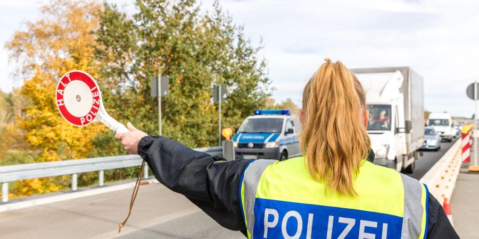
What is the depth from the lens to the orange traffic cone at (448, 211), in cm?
602.7
